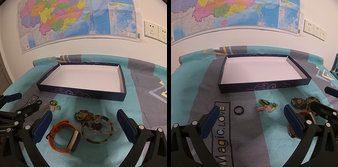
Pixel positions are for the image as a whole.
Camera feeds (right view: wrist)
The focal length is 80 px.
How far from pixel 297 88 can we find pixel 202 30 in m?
0.501

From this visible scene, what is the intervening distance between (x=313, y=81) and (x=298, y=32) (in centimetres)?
30.9

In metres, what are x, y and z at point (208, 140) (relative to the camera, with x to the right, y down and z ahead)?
(-0.087, 0.111, 0.104)

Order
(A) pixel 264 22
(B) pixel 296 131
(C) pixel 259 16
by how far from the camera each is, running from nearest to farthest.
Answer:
(B) pixel 296 131 → (C) pixel 259 16 → (A) pixel 264 22

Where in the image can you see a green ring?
[264, 102]

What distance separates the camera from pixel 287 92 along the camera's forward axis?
21.5cm

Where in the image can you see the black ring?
[238, 110]

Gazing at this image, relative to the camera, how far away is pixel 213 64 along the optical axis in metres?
0.303

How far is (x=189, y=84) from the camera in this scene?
0.683ft

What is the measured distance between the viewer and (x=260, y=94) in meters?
0.206

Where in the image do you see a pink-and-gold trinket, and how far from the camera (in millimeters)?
[267,108], 171 millimeters

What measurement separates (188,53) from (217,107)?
468 millimetres

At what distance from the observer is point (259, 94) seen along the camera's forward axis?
0.208 metres

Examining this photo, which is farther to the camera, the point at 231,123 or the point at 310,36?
the point at 310,36

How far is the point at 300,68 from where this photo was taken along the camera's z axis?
11.22 inches

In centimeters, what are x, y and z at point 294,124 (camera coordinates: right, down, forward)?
(4.7, 4.7, 7.4)

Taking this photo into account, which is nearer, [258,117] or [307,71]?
[258,117]

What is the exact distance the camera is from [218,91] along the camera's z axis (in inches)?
7.99

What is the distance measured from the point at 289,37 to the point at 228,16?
34.9cm

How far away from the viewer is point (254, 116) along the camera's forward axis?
160mm
